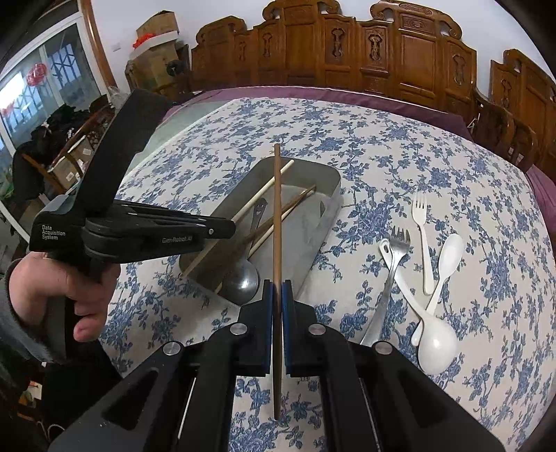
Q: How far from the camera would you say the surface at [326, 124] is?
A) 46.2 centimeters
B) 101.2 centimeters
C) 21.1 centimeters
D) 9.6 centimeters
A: A
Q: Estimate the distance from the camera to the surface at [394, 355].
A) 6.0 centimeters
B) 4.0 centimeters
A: A
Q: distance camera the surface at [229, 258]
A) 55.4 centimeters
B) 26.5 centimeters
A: B
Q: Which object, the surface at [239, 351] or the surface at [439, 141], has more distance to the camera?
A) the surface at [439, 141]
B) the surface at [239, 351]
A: A
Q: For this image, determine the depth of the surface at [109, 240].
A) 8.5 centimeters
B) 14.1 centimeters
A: A
